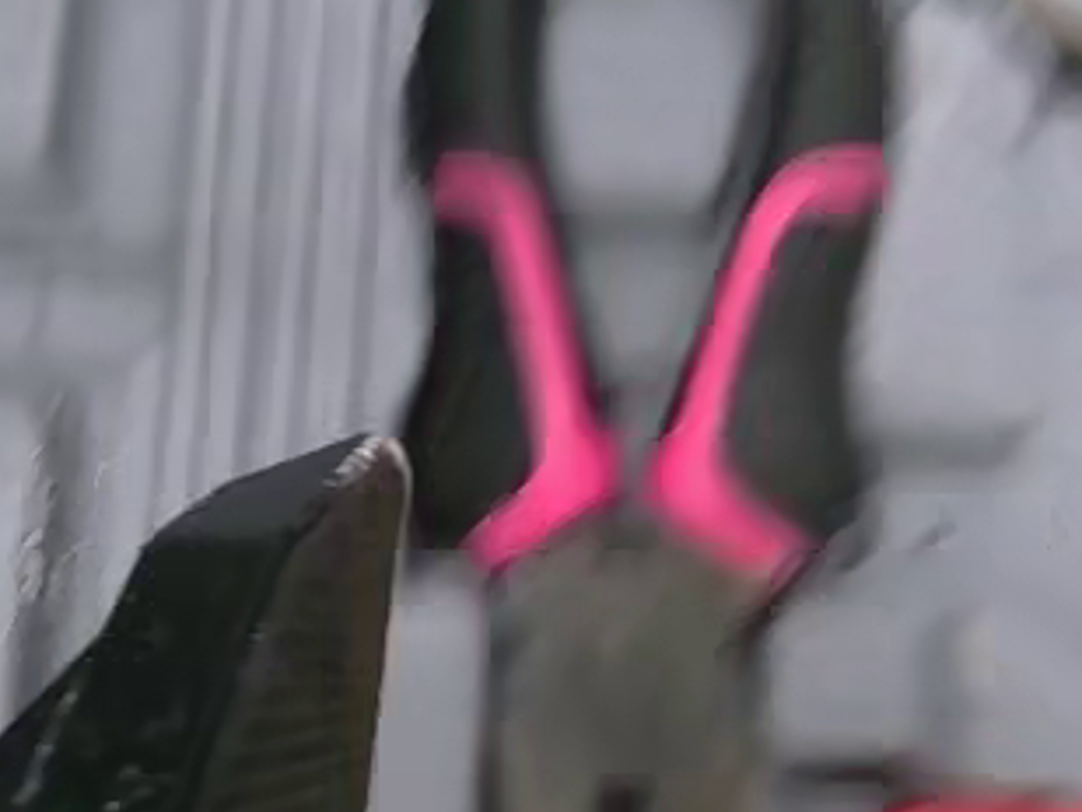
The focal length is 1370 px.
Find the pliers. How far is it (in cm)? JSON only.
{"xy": [639, 582], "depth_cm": 14.1}
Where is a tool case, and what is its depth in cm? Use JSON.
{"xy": [22, 239], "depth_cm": 15.1}
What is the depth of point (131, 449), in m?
0.14
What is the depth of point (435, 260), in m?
0.15
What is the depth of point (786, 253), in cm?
14.4
